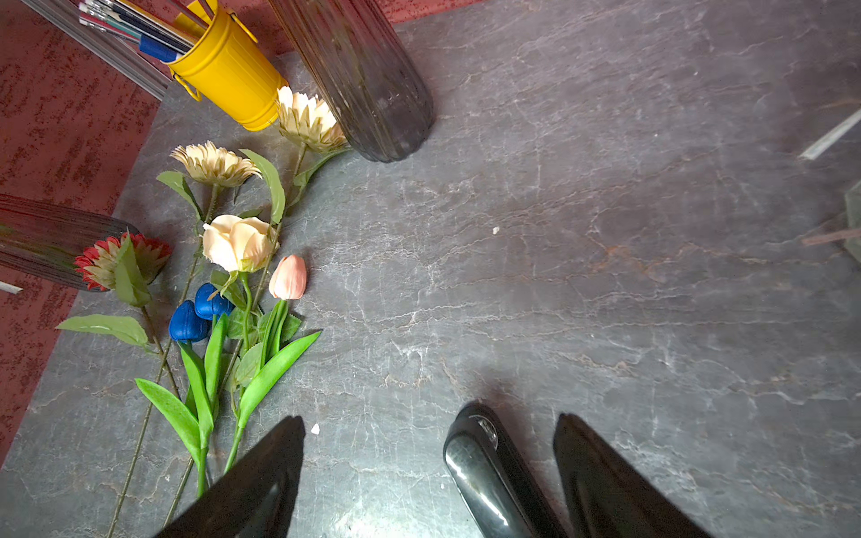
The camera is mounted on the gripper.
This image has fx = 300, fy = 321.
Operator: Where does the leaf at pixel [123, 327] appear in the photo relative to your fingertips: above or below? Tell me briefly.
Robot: The leaf at pixel [123, 327] appears above the fingertips in the photo.
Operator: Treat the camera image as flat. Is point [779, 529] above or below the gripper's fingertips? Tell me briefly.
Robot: In the camera image, point [779, 529] is below the gripper's fingertips.
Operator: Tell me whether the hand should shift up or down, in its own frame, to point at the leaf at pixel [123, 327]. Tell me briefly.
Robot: It's down in the gripper's frame.
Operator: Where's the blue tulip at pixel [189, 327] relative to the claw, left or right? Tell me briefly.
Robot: Pretty sure it's left.
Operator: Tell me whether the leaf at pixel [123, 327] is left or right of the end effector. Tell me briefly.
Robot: Confirmed: left.
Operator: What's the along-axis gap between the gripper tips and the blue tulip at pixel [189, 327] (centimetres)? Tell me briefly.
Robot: Close to 21.2 cm.
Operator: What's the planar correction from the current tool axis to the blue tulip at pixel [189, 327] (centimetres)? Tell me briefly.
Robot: Move 27.0 cm to the left and 12.7 cm down.
